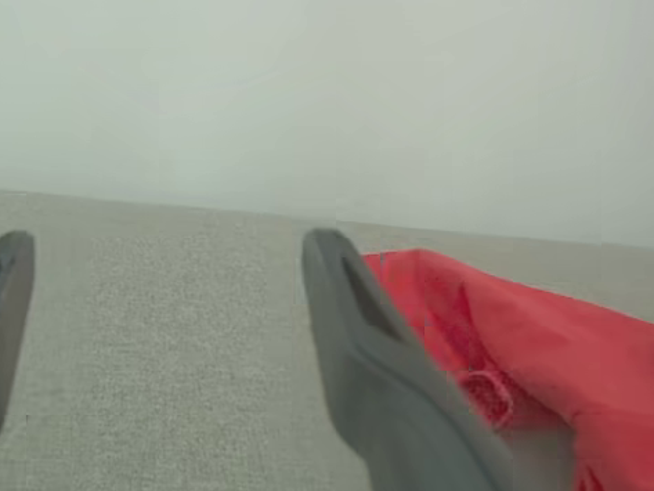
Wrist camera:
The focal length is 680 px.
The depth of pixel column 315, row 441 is 293 millimetres.
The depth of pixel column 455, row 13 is 624 millimetres.
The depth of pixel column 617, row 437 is 275 millimetres.
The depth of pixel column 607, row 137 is 727 millimetres.
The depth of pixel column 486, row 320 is 355 millimetres.
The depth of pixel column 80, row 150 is 582 millimetres.
